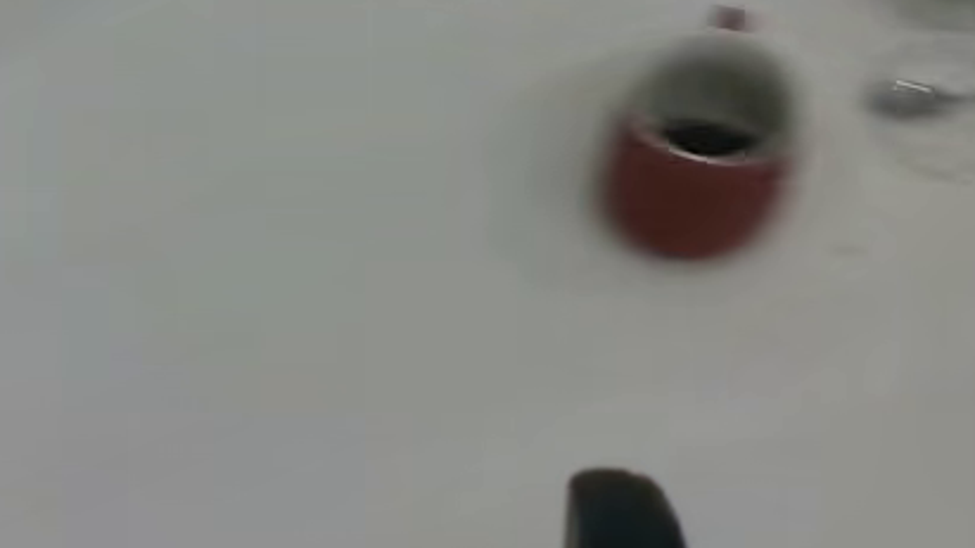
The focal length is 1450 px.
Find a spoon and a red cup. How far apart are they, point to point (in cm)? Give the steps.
Spoon: pixel (900, 98), depth ≈ 75.3 cm
Red cup: pixel (701, 164), depth ≈ 63.7 cm
Gap across the image ≈ 13.3 cm
Depth gap = 75.3 - 63.7 = 11.6 cm
Straight-line distance = sqrt(gap across the image^2 + depth gap^2) = sqrt(13.3^2 + 11.6^2) = 17.6 cm
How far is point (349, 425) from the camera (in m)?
0.669
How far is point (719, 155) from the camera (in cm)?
67.8
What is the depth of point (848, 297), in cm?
69.6
